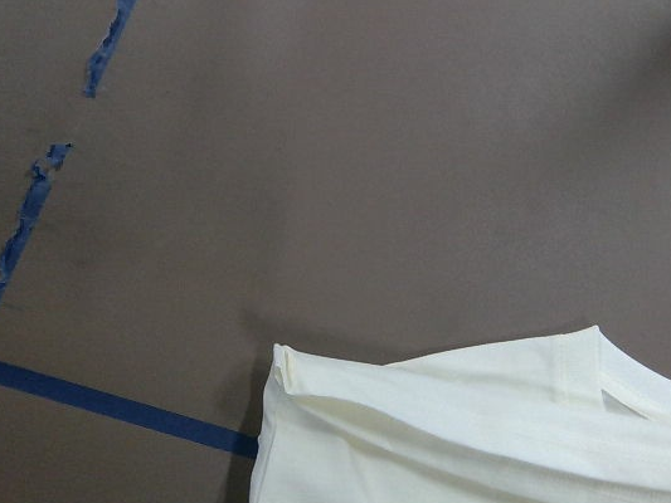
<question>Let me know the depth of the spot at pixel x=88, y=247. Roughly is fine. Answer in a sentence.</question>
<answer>The depth of the spot at pixel x=88, y=247 is 29 cm.</answer>
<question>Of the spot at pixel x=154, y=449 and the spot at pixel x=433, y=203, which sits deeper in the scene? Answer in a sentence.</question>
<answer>Of the spot at pixel x=154, y=449 and the spot at pixel x=433, y=203, the more distant from the viewpoint is the spot at pixel x=433, y=203.</answer>
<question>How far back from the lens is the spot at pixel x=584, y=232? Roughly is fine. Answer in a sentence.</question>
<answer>The spot at pixel x=584, y=232 is at a depth of 34 cm.</answer>
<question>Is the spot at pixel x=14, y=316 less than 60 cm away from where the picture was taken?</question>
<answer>yes</answer>
